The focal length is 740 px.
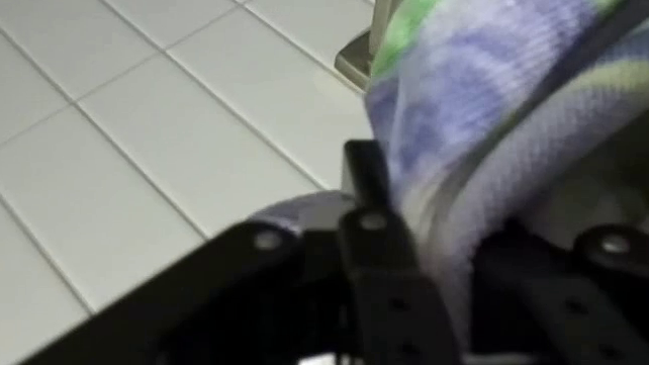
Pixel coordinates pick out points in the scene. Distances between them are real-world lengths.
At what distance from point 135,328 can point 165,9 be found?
477 mm

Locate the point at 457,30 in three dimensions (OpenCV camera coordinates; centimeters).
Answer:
(2.4, -2.7, 13.3)

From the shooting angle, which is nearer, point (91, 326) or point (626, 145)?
point (91, 326)

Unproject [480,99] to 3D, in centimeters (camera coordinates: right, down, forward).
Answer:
(2.6, -1.4, 12.9)

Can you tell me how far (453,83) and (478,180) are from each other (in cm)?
1.8

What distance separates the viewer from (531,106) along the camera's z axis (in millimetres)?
130

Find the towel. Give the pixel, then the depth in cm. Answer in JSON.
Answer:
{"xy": [511, 25], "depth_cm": 12.7}

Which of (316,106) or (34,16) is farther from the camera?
(34,16)

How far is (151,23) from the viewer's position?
1.744 ft

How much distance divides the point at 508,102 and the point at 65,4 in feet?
1.598

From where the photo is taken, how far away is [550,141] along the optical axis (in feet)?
0.410

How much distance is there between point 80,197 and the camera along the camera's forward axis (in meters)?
0.439

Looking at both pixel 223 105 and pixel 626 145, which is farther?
pixel 223 105

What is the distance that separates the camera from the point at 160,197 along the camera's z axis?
44.3 centimetres

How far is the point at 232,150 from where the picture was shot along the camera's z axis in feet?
1.536

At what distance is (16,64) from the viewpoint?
0.501 m

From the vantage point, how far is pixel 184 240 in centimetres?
42.8

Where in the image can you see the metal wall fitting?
[383, 11]

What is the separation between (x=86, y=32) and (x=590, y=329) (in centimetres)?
48.9
